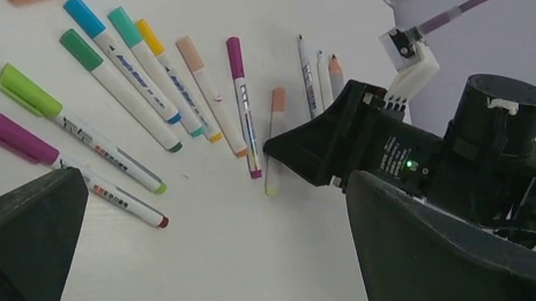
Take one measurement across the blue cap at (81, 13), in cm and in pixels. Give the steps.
Actual size ≈ 3.0 cm
Opposite edges: (69, 0), (99, 34)
Size in pixels = √((99 - 69)² + (34 - 0)²) = 45 px
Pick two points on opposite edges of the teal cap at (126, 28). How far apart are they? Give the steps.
Actual size ≈ 2.9 cm
Opposite edges: (114, 11), (136, 43)
Size in pixels = √((136 - 114)² + (43 - 11)²) = 39 px
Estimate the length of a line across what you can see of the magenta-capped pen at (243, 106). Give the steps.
Actual size ≈ 14.1 cm
Opposite edges: (232, 37), (256, 178)
Size in pixels = √((256 - 232)² + (178 - 37)²) = 143 px
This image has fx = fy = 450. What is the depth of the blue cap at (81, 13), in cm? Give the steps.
Depth = focal length · actual size / size in pixels = 450 · 3.0 / 45 = 30.0 cm
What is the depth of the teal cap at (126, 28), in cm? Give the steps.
Depth = focal length · actual size / size in pixels = 450 · 2.9 / 39 = 33.5 cm
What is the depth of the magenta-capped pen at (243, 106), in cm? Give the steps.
Depth = focal length · actual size / size in pixels = 450 · 14.1 / 143 = 44.4 cm
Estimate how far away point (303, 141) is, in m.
0.43
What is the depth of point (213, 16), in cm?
44.7
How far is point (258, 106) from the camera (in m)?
0.47
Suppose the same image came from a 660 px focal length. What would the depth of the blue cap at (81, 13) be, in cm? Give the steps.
Depth = focal length · actual size / size in pixels = 660 · 3.0 / 45 = 44.0 cm
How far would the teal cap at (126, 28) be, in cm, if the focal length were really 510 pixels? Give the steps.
Depth = focal length · actual size / size in pixels = 510 · 2.9 / 39 = 37.9 cm
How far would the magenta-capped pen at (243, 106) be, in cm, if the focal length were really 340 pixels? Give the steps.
Depth = focal length · actual size / size in pixels = 340 · 14.1 / 143 = 33.5 cm
